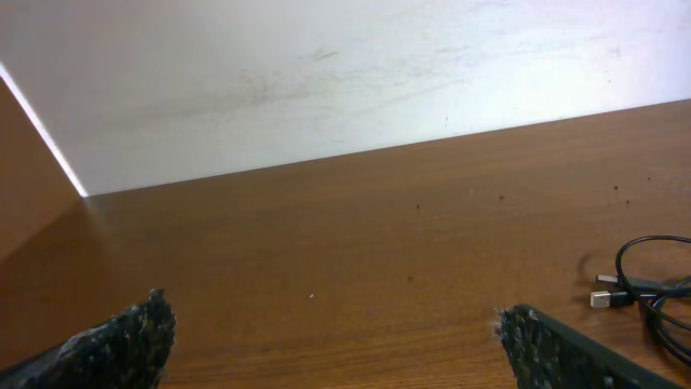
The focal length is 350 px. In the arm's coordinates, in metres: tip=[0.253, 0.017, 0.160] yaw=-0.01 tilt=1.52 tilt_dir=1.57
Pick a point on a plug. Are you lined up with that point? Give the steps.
Plug: at (608, 297)
Spot straight below the gripper: below the image
Gap right in the image ≈ 0.181 m
Gap up in the image ≈ 0.136 m
Image right, in the arm's axes = (cos(yaw), sin(yaw)) = (cos(-0.01), sin(-0.01)) = (1.000, -0.010)
Image up, in the arm's axes = (-sin(yaw), cos(yaw)) = (0.010, 1.000)
Move = gap right · image right + gap up · image up = 0.181 · (1.000, -0.010) + 0.136 · (0.010, 1.000) = (0.182, 0.134) m
New position = tip + move = (0.253, 0.017) + (0.182, 0.134) = (0.435, 0.151) m
Distance to move = √(0.182² + 0.134²) = 0.226 m
Lined up (within 0.02 m)? 0.226 ≥ 0.02, so no
